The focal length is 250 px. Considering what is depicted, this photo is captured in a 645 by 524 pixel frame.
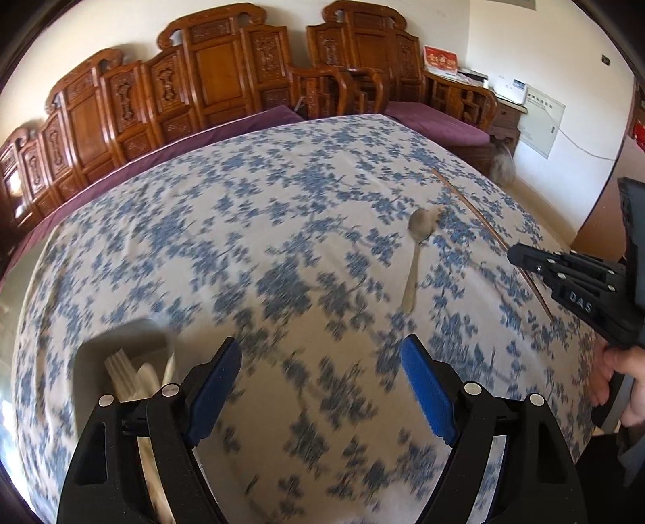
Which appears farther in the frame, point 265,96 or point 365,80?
point 265,96

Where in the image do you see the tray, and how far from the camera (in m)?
[121, 343], 0.155 m

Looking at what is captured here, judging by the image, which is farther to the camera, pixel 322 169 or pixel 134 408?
pixel 322 169

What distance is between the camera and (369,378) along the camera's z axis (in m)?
0.181

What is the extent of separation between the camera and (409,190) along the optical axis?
13.20 inches

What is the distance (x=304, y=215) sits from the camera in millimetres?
300

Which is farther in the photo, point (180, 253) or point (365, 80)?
point (365, 80)

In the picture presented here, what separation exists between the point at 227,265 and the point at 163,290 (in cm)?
8.2

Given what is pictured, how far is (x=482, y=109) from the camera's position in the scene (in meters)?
0.846

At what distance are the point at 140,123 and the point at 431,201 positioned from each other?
4.055 ft

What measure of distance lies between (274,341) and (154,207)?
0.324m

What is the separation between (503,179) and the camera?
49.32 inches

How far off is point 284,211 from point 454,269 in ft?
0.701

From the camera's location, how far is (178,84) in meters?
0.727

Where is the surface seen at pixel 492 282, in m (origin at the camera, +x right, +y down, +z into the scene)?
(0.192, 0.010, 0.232)

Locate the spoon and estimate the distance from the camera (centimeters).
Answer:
(417, 250), 26.2 centimeters

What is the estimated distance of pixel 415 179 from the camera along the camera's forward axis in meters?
0.357

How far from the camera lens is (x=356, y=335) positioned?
204 mm

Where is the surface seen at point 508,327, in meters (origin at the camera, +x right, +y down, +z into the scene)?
(0.192, 0.054, 0.197)
